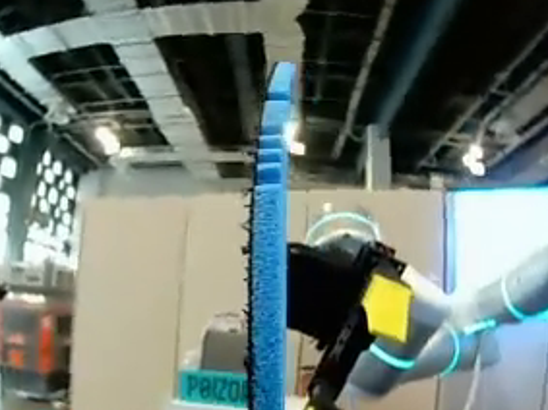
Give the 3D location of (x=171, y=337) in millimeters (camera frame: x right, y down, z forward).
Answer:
(-662, 831, 2459)

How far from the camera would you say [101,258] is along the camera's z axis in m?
2.667

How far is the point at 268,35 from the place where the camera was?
5534 mm

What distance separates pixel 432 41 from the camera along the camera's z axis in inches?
201.30

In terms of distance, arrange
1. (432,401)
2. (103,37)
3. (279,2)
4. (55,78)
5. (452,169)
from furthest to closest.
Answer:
(452,169) → (55,78) → (103,37) → (279,2) → (432,401)

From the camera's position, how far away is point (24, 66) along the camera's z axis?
5.988m

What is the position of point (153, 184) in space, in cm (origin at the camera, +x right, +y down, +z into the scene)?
(-247.4, -47.9, 828.4)

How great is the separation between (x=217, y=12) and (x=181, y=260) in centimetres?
397.5

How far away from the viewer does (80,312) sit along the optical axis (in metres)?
2.588

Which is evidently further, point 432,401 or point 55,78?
point 55,78

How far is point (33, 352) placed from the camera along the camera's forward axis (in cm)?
354.3

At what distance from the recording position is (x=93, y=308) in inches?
101.74

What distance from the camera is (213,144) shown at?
8309 millimetres

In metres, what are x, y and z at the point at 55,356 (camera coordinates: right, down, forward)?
(-2.353, 1.515, 3.693)

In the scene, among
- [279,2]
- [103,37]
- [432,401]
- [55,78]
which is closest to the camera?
[432,401]

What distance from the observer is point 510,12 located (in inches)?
177.27

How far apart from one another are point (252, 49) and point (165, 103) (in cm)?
188.2

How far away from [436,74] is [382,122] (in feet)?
4.847

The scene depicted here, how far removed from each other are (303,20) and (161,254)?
4.387m

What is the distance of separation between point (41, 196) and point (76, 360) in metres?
6.304

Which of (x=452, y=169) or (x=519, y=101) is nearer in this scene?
(x=519, y=101)

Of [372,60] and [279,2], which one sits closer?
[279,2]

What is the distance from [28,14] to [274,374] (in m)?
7.098
